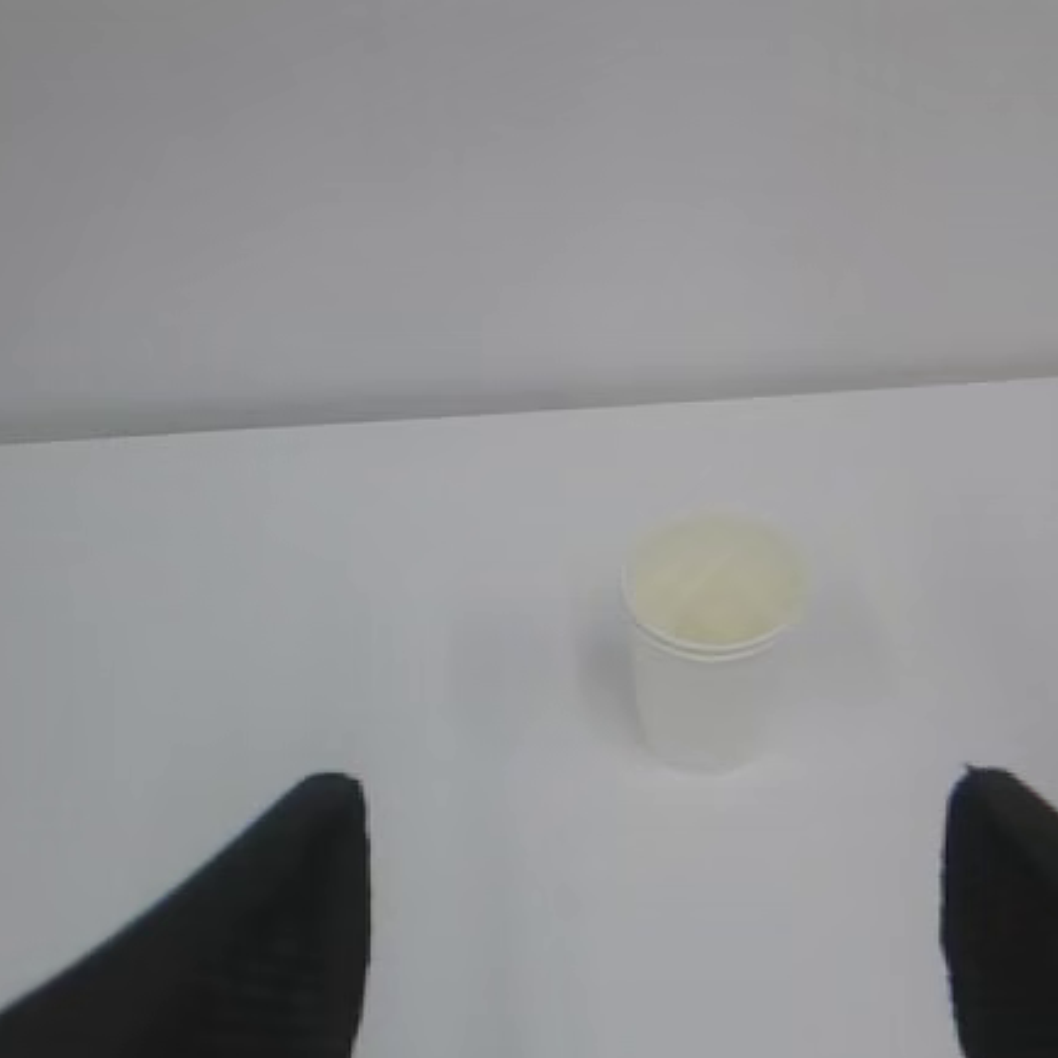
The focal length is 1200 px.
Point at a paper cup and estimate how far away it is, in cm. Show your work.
Pixel: (715, 583)
Endpoints: (714, 518), (714, 771)
Apparent size = 771 − 518 = 253 px
Physical size ≈ 10.0 cm
Depth = focal length × physical size / apparent size = 1200 × 10.0 / 253 = 47.4 cm
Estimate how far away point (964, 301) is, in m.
0.67
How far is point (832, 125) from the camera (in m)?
0.58
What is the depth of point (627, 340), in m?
0.66
